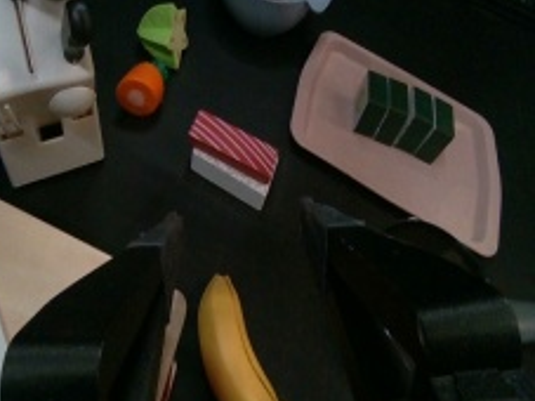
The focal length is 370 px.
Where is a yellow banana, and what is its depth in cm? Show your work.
Position in the image: (234, 359)
Edges: (206, 372), (253, 351)
Size in pixels = sqrt((253 - 206)**2 + (372 - 351)**2) = 51 px
Physical size ~ 3.4 cm
Depth = focal length * physical size / size in pixels = 370 * 3.4 / 51 = 24.7 cm
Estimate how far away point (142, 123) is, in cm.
35.5
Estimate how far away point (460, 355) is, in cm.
7.1
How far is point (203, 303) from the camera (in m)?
0.266
